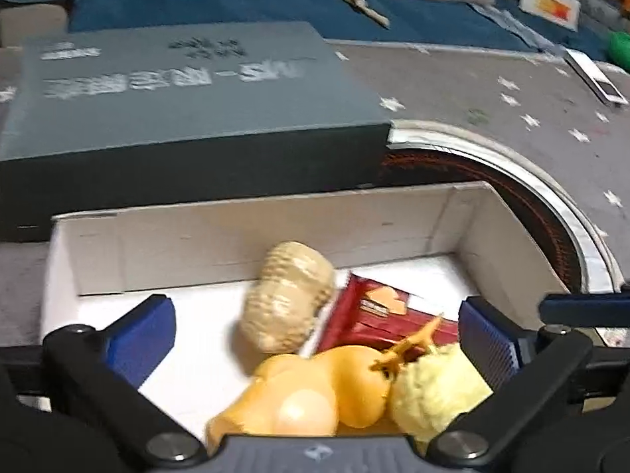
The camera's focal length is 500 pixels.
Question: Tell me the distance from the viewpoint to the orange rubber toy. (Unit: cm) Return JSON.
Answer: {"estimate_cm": 20.3}

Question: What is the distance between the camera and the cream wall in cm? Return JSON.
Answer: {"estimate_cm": null}

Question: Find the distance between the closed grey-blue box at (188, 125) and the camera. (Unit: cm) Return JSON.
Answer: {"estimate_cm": 30.9}

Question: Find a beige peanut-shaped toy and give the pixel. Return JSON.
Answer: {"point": [284, 302]}

